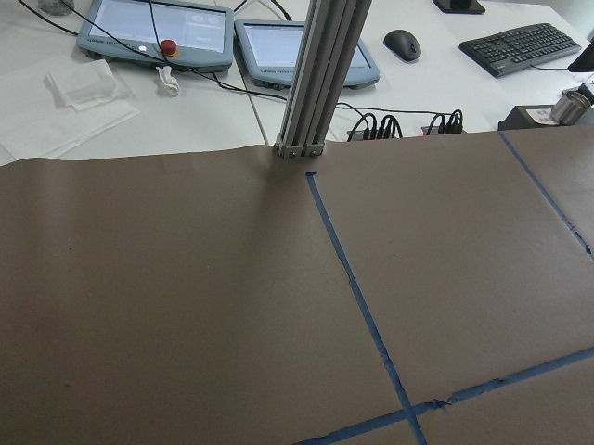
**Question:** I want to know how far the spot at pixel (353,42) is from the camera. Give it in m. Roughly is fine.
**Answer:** 0.51 m.

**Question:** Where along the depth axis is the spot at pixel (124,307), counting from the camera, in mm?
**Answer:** 461 mm.

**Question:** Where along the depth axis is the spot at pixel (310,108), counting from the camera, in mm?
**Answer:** 573 mm.

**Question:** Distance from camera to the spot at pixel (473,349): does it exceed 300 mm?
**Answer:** Yes.

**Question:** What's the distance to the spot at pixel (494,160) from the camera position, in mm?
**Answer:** 745 mm.

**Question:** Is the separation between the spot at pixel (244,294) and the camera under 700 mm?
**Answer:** Yes.

